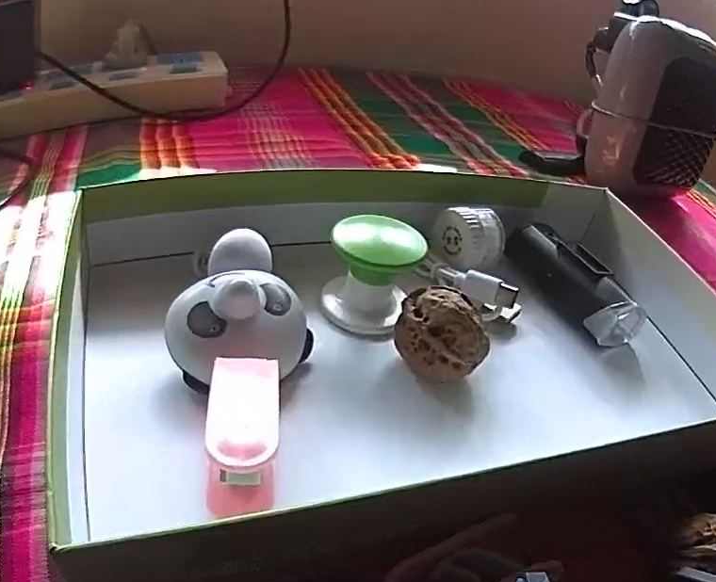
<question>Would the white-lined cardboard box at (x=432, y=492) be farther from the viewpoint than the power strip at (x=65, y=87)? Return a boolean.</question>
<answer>false</answer>
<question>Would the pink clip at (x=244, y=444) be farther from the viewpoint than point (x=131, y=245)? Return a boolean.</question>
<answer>false</answer>
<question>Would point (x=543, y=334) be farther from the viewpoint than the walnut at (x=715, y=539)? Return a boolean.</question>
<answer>true</answer>
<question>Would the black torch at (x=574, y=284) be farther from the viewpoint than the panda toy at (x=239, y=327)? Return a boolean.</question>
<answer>true</answer>
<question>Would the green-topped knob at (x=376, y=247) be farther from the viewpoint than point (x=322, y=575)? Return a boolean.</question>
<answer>true</answer>
